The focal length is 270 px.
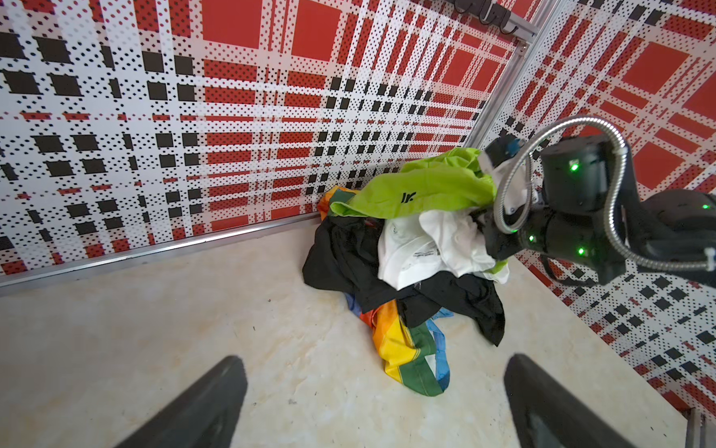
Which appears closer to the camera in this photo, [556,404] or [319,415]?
[556,404]

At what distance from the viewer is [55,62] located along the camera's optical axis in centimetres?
29.5

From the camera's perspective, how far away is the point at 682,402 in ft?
1.820

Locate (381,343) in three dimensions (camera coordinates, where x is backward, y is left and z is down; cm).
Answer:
(-42.2, -3.9, 17.1)

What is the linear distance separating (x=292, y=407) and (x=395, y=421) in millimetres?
143

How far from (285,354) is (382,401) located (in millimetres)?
154

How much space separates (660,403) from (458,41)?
0.819m

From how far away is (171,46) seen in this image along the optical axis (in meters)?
0.332

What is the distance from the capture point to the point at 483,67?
0.643m

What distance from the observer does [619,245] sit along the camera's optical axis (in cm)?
23.5

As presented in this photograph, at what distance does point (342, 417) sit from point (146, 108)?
456mm

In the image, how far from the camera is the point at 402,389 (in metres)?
0.414

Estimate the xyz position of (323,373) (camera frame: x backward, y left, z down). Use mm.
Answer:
(-402, 48, 201)

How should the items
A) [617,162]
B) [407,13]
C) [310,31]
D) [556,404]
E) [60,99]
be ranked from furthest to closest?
[407,13]
[310,31]
[60,99]
[617,162]
[556,404]

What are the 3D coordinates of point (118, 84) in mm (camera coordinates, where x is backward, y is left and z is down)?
(-333, 280, -153)

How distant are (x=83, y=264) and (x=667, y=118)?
1052 millimetres

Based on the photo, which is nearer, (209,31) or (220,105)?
(209,31)

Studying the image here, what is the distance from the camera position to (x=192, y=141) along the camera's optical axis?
42.3cm

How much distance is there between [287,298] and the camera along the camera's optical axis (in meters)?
0.469

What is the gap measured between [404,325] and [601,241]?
0.301 metres

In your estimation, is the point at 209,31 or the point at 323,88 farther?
the point at 323,88

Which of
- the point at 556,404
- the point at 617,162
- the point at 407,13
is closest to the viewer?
the point at 556,404

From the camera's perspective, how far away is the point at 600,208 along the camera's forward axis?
239 mm
